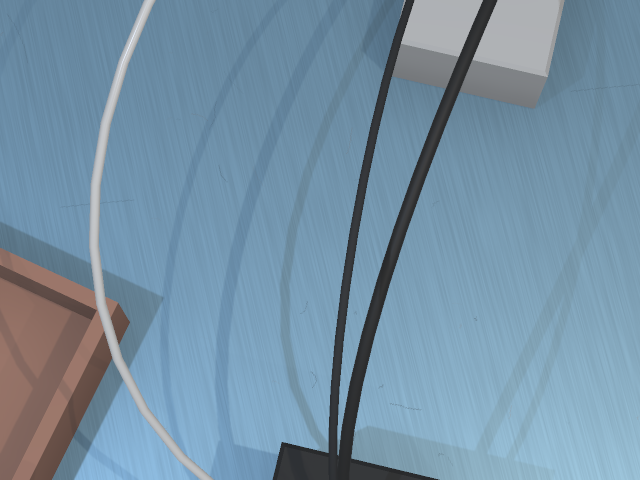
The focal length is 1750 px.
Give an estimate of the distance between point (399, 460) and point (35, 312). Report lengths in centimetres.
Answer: Straight line: 20.0 centimeters.
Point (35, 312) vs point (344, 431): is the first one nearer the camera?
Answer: no
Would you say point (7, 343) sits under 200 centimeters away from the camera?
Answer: yes
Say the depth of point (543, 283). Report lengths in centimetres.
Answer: The camera is 90.0 centimeters from point (543, 283).
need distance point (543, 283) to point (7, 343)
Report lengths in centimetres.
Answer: Roughly 27.6 centimeters.
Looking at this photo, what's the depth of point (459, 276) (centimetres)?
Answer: Maybe 90.1 centimeters.
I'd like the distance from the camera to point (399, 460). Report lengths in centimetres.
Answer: The depth is 88.0 centimeters.
